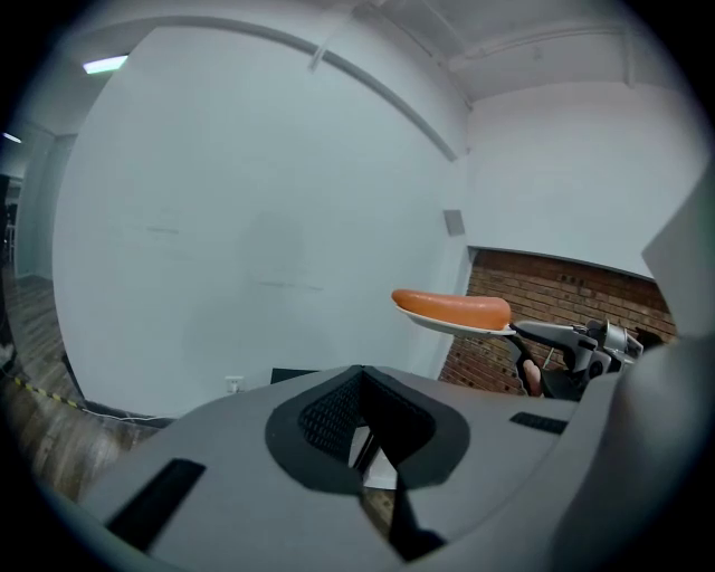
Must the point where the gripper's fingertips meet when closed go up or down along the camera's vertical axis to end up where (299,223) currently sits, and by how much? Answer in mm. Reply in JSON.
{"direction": "up", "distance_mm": 307}

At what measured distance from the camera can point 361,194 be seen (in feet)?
2.563

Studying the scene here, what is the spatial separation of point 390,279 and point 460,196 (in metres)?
0.854

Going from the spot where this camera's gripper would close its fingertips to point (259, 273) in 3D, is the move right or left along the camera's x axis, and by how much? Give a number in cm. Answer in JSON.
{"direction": "left", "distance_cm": 40.5}

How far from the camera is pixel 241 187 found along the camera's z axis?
1.650ft

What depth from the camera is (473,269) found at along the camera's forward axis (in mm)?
1288

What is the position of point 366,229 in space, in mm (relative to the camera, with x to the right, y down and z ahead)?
(42, -284, 845)

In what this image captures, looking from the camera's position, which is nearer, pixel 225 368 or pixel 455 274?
pixel 225 368

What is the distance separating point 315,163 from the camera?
62.6 cm

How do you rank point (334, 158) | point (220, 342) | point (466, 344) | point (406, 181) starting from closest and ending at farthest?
1. point (220, 342)
2. point (334, 158)
3. point (406, 181)
4. point (466, 344)

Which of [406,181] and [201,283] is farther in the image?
[406,181]

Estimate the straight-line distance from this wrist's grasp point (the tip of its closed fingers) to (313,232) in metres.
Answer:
0.686

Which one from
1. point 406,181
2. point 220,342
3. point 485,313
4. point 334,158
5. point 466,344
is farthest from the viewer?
point 466,344

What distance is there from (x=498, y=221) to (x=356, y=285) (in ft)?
3.787

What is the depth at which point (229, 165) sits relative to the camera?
454 millimetres

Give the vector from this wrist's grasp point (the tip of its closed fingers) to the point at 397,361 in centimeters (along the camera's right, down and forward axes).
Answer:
(29.7, 56.2, 115.2)

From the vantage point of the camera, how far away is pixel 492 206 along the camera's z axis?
103.5cm

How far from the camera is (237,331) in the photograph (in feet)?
1.995

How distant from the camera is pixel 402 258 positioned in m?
1.032

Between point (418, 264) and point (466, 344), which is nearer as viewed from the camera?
point (418, 264)

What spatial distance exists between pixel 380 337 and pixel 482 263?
104.7 cm

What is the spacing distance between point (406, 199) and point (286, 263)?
2.564ft

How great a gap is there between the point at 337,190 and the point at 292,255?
0.362 metres

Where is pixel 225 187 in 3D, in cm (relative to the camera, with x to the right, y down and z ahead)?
(-48.9, -35.7, 47.0)

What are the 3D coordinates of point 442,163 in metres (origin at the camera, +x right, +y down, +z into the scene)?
(0.660, -0.953, 1.079)

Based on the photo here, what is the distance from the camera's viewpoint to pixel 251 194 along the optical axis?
0.532 meters

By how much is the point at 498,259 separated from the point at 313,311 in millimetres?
1408
